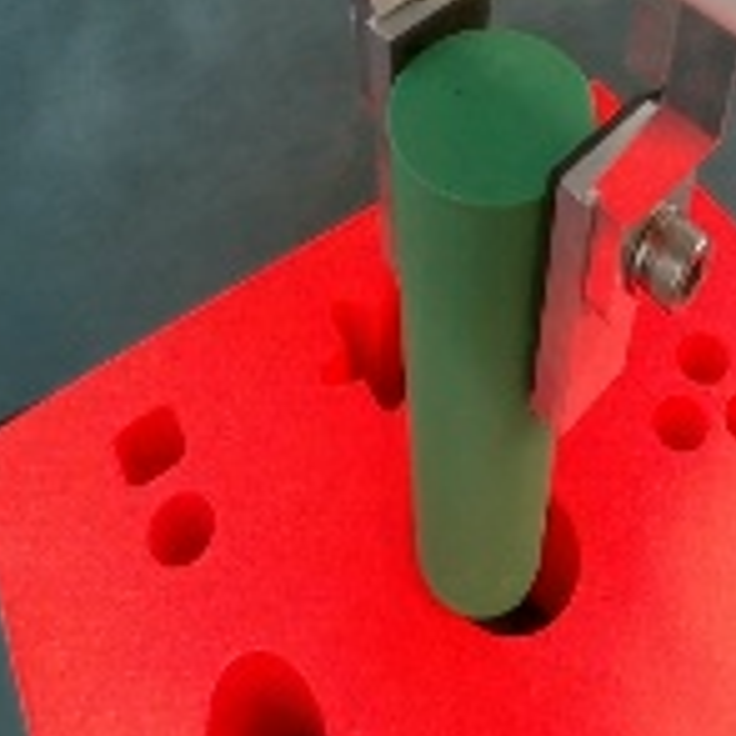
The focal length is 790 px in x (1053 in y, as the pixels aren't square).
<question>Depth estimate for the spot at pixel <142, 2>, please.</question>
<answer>30.1 centimetres</answer>
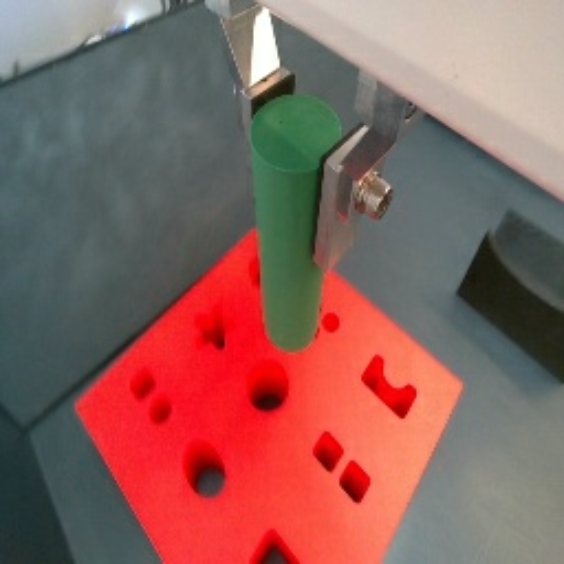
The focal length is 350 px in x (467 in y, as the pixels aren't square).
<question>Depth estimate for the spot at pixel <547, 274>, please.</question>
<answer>39.1 centimetres</answer>
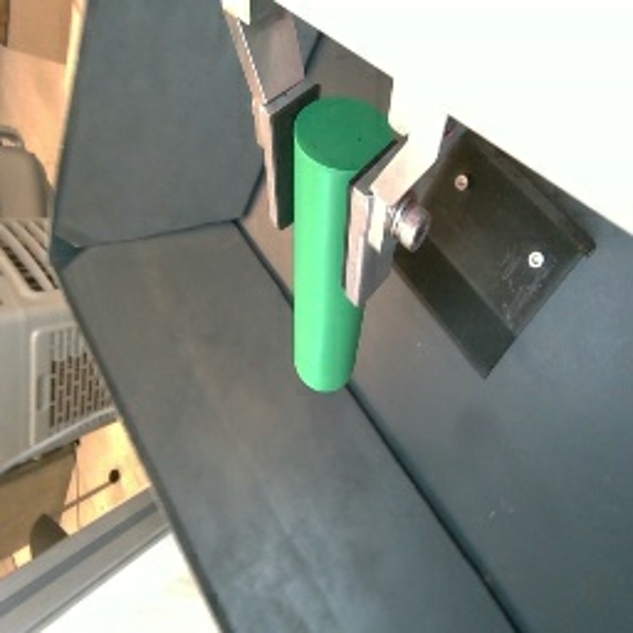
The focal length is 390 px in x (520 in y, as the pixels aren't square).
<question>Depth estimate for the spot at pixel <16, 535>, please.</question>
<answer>257.2 centimetres</answer>
